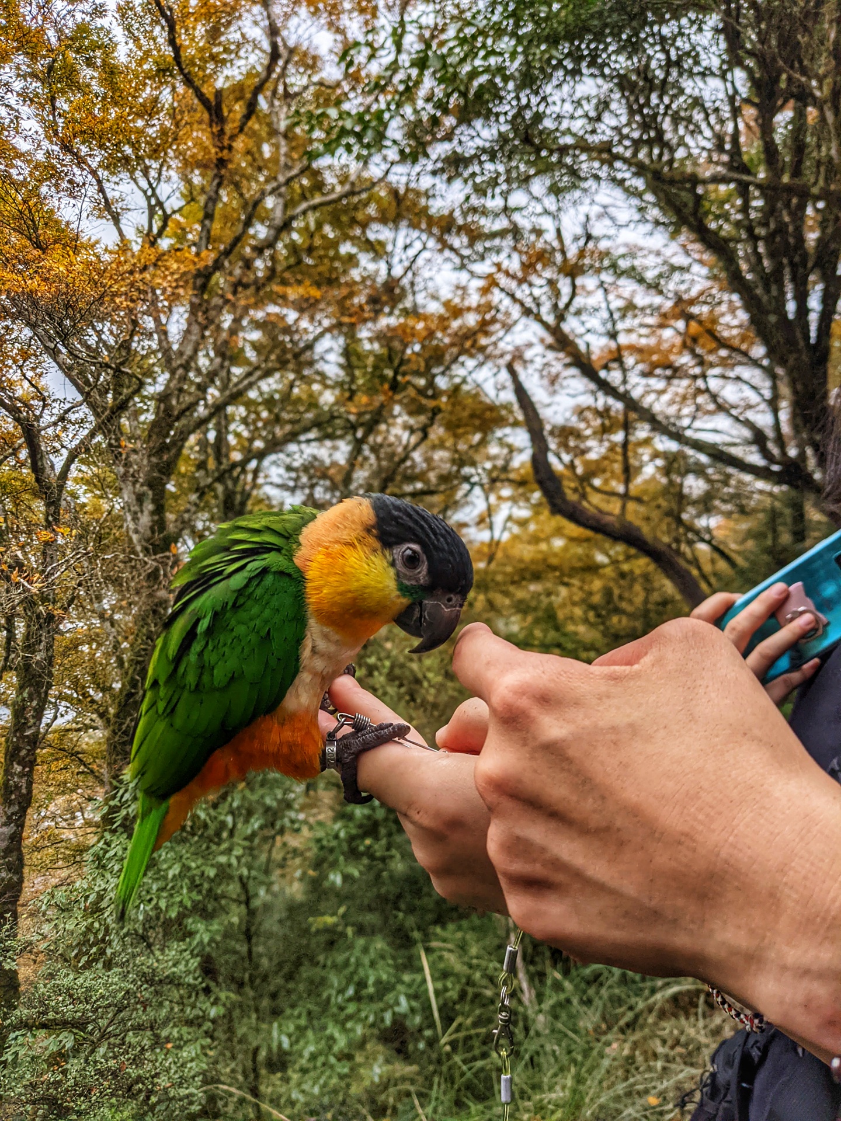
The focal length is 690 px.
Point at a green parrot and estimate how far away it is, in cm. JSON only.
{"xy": [278, 649], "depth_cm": 27.1}
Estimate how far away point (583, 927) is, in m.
0.151
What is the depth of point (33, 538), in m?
0.219
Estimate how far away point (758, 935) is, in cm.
13.3
